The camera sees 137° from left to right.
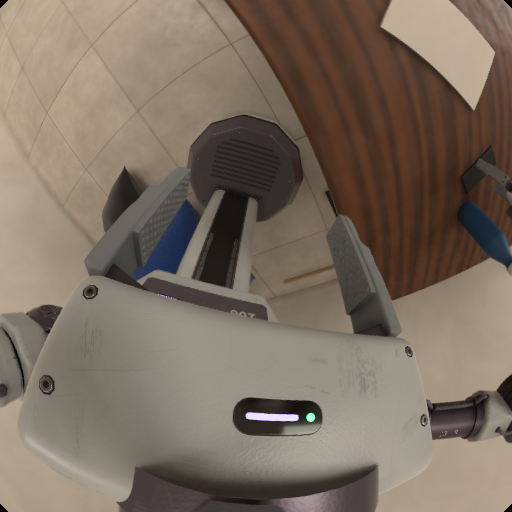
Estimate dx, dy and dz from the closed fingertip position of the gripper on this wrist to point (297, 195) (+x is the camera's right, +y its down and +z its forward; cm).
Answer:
(23.2, -31.1, 103.9)

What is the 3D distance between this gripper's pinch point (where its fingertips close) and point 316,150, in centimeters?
26.6

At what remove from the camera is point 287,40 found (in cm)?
20.7

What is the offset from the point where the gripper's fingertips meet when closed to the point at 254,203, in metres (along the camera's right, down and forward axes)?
(-0.012, -0.189, 0.756)

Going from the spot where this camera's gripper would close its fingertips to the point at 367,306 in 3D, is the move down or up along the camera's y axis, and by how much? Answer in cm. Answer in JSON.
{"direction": "down", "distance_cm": 6.1}

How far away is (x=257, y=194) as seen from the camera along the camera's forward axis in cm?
92.6

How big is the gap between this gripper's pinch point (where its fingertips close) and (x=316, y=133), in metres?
0.26

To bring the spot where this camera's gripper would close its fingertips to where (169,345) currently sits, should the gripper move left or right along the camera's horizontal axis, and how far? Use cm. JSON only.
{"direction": "left", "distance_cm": 2.3}

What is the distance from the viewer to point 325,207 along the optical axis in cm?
121.7

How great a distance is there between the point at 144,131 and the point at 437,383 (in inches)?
84.33

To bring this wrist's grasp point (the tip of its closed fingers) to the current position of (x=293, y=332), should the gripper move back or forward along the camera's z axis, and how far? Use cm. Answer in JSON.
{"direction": "back", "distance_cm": 9.1}

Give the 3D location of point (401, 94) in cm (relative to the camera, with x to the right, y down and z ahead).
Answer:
(25.3, -28.1, 23.5)

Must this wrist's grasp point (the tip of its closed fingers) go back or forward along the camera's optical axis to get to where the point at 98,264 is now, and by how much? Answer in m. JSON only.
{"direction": "back", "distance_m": 0.083}

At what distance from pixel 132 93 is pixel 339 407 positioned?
1.35 meters

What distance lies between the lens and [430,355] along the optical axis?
857mm

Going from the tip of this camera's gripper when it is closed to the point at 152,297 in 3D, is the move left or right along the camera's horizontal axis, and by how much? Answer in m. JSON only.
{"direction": "left", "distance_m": 0.030}

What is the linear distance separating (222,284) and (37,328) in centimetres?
43.1

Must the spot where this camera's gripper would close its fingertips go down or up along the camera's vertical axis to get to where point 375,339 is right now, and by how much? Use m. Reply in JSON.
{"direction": "down", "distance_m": 0.061}

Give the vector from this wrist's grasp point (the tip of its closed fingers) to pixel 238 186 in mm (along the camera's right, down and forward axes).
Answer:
(-82, -269, 762)

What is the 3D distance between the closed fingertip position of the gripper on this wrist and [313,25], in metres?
0.33
